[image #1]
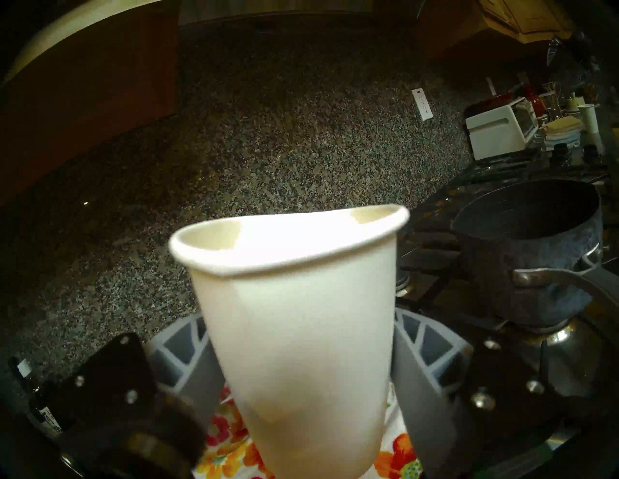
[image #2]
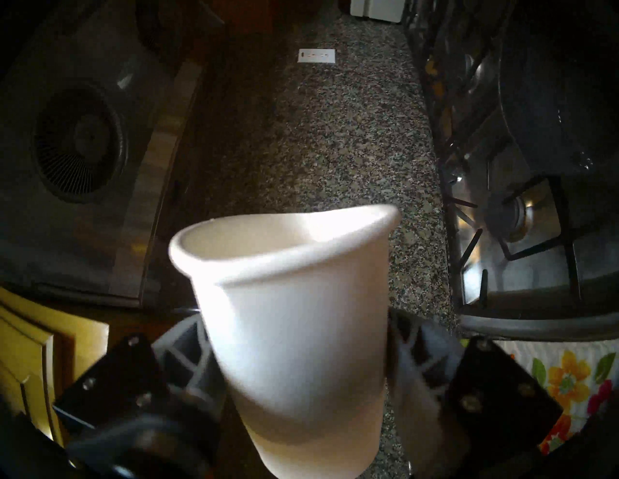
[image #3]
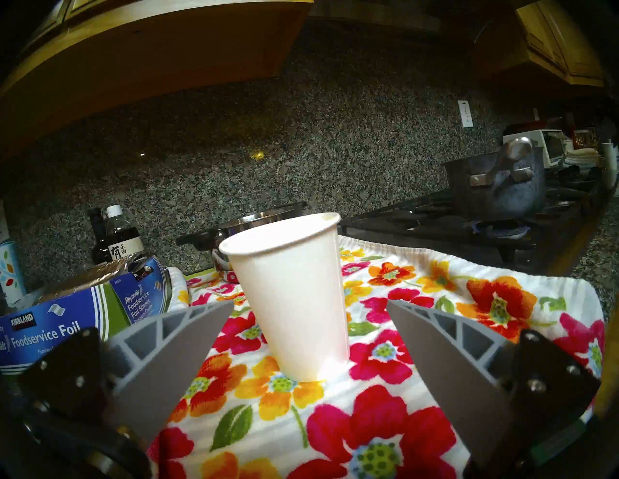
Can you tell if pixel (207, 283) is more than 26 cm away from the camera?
yes
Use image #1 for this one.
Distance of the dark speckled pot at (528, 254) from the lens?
Approximately 15.7 cm.
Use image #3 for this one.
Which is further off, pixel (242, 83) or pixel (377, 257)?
Pixel (242, 83) is the more distant one.
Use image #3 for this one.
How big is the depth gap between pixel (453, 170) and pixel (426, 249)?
Approximately 5.3 cm.
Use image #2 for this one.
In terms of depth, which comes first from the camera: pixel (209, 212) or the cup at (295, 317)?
The cup at (295, 317) is nearer.
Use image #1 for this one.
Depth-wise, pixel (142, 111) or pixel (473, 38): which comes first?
Pixel (142, 111), it seems.
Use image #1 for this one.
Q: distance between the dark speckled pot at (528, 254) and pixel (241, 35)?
Roughly 65.2 cm.
